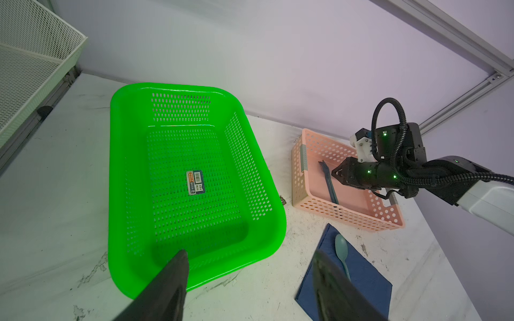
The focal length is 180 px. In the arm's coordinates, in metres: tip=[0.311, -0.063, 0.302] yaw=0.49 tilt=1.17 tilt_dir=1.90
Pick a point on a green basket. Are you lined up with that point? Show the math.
Green basket: pixel (114, 139)
Where the gripper would land if lowered vertically: (192, 297)
Offset right in the image ≈ -0.171 m
Offset up in the image ≈ 0.189 m
Image right, in the arm's axes = (cos(yaw), sin(yaw)) = (cos(0.49), sin(0.49)) = (0.882, 0.471)
Image up, in the arm's axes = (-sin(yaw), cos(yaw)) = (-0.471, 0.882)
Move = offset right × image right + offset up × image up = -0.171 × (0.882, 0.471) + 0.189 × (-0.471, 0.882) = (-0.240, 0.086) m
New position = tip + move = (0.311, -0.063) + (-0.240, 0.086) = (0.071, 0.023) m
Length of the move = √((-0.240)² + 0.086²) = 0.255 m
Lined up (within 0.02 m)? 0.255 ≥ 0.02, so no
